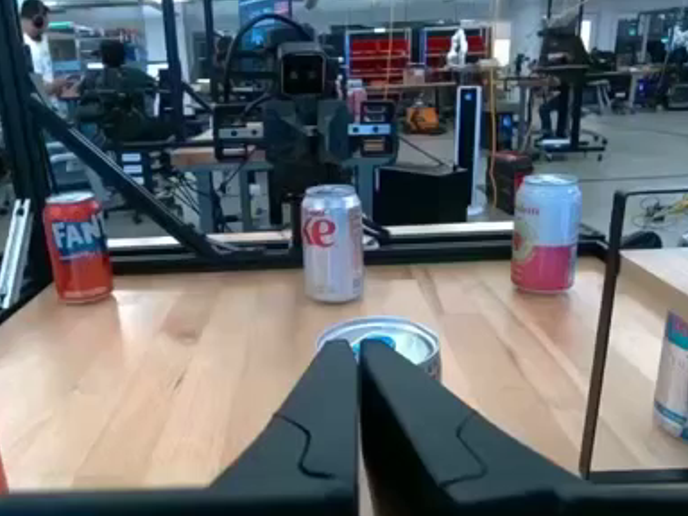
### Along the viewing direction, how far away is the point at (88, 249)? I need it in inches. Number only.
25.2

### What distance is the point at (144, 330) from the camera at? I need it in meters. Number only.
0.588

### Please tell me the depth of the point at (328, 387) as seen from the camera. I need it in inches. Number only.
3.3

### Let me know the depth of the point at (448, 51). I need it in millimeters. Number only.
4389

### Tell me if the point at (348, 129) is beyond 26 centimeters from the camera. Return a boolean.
True

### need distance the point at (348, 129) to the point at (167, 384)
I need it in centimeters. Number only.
29.9

